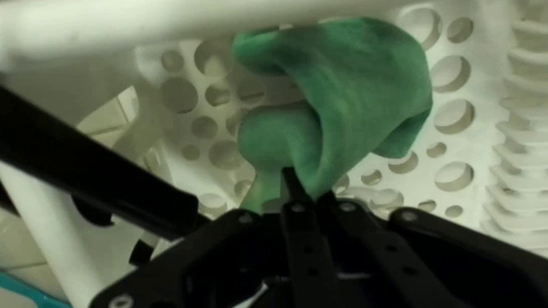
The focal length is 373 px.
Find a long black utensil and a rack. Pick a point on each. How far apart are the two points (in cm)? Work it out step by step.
Long black utensil: pixel (62, 139), depth ≈ 14.0 cm
Rack: pixel (163, 11), depth ≈ 11.3 cm
Difference in the image plane ≈ 5.8 cm
Depth difference = 14.0 - 11.3 = 2.7 cm
Total distance = √(difference in the image plane² + depth difference²) = √(5.8² + 2.7²) = 6.4 cm
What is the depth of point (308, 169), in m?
0.149
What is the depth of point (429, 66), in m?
0.215
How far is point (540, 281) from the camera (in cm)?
9.1
